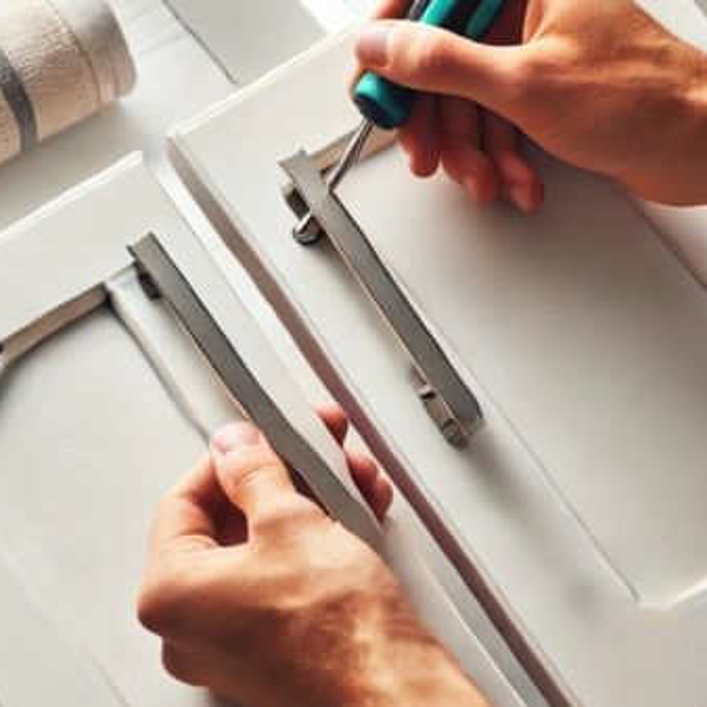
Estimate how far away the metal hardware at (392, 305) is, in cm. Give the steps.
Edges: (284, 159), (472, 437)
Actual size ≈ 13.0 cm
Apparent size = √((472 - 284)² + (437 - 159)²) = 336 px
Focal length ≈ 2710 px
Depth = focal length · actual size / apparent size = 2710 · 13.0 / 336 = 104.9 cm
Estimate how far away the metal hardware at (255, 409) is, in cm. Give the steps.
Edges: (145, 235), (381, 547)
Actual size ≈ 14.9 cm
Apparent size = √((381 - 145)² + (547 - 235)²) = 391 px
Depth = focal length · actual size / apparent size = 2710 · 14.9 / 391 = 103.3 cm
